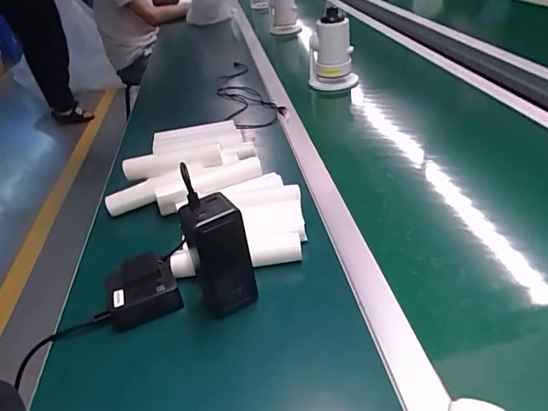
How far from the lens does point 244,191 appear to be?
667 millimetres

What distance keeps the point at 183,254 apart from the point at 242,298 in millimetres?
104

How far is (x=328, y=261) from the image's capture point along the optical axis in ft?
1.773

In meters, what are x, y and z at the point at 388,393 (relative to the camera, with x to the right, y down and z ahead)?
(0.123, 0.202, 0.468)

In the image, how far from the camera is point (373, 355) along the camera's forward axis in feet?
1.575

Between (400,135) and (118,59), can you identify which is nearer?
(400,135)

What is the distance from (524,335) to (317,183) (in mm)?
403

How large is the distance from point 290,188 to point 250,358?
0.796 ft

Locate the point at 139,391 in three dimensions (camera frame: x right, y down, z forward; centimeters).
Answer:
(-15.4, 21.3, 49.7)

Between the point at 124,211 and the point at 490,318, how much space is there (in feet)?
1.757

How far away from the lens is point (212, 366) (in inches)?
20.16

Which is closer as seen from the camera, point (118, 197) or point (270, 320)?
point (270, 320)

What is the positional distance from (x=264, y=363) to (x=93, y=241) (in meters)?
0.320

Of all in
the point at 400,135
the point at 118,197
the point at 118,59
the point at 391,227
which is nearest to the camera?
the point at 391,227

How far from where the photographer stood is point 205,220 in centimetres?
42.2

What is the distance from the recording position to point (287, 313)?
0.525 meters

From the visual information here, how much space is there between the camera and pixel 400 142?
2.085 metres

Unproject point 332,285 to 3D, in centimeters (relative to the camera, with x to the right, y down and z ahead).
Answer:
(7.0, 9.6, 51.9)

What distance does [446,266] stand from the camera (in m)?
0.525

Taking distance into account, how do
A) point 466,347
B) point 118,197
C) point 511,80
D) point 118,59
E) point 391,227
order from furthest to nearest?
point 118,59 > point 511,80 > point 118,197 > point 391,227 > point 466,347

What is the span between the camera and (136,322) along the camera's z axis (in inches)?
19.52

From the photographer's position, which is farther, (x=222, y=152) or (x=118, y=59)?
(x=118, y=59)

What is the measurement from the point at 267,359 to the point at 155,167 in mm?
390
